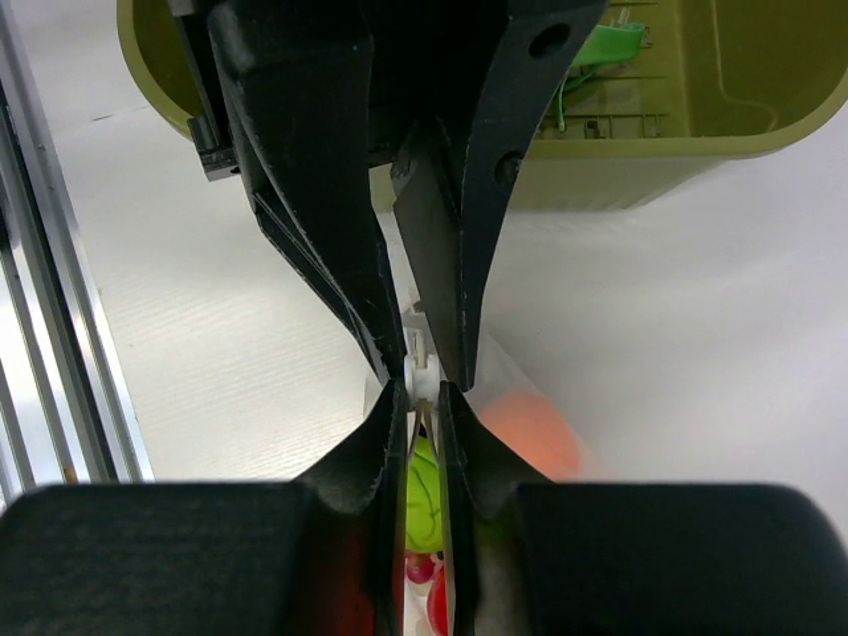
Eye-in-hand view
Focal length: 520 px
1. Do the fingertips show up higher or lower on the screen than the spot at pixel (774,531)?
higher
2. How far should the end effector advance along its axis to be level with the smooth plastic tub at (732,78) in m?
0.287
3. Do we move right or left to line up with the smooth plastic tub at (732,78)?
right
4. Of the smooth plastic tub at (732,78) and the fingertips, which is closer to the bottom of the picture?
the fingertips
